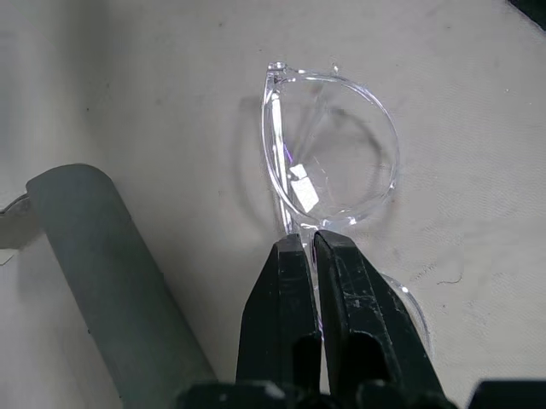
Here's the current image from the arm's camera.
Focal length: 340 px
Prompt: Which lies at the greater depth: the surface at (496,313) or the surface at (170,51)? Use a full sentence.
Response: As for the surface at (496,313) and the surface at (170,51), the farther away is the surface at (170,51).

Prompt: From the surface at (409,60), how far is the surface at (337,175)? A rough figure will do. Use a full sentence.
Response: The straight-line distance between the surface at (409,60) and the surface at (337,175) is 55 millimeters.

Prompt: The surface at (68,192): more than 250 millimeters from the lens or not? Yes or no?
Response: no

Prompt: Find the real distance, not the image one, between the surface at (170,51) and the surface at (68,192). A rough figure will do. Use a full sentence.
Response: The 3D distance between the surface at (170,51) and the surface at (68,192) comes to 79 millimeters.

